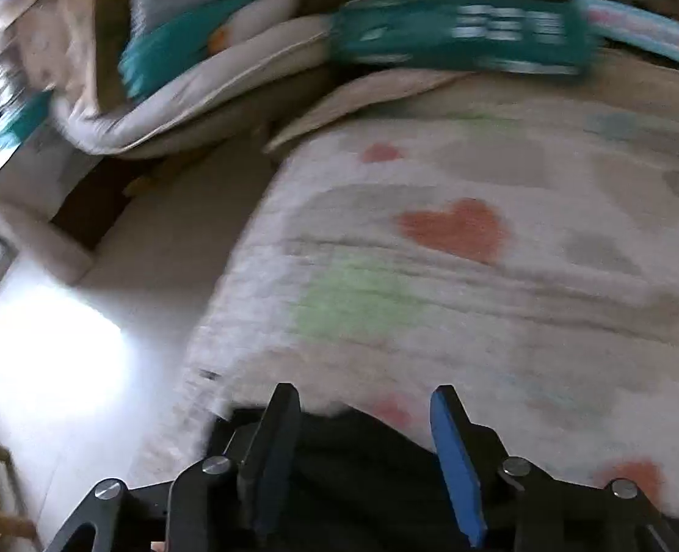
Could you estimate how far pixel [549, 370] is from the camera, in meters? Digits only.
0.233
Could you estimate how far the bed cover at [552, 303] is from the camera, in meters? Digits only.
0.254
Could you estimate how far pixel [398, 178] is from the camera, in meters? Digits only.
0.357
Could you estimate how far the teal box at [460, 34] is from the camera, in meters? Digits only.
0.354
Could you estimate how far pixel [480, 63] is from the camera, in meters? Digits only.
0.365
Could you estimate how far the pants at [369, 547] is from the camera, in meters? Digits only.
0.189
